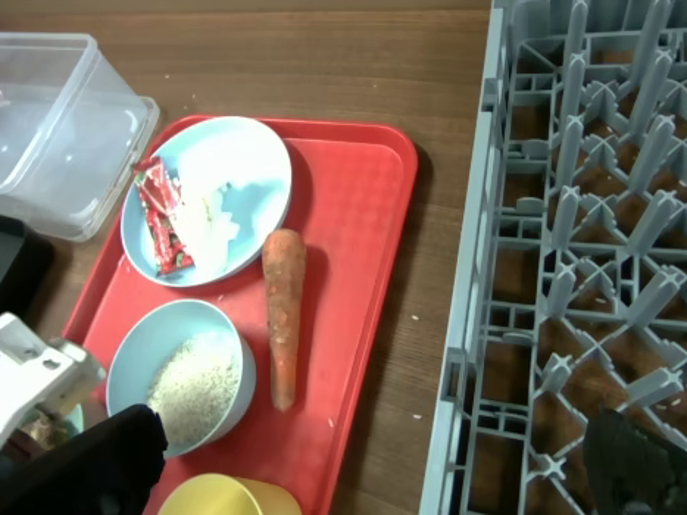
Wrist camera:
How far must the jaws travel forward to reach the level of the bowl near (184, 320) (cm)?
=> 26.2 cm.
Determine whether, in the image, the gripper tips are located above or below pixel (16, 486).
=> Above.
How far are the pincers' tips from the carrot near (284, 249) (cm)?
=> 30.6 cm.
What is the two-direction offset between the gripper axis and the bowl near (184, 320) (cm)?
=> Left by 15.5 cm; down by 14.1 cm.
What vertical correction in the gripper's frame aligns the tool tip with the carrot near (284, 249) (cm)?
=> Down by 8.7 cm.
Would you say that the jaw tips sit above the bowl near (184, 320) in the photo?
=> No.
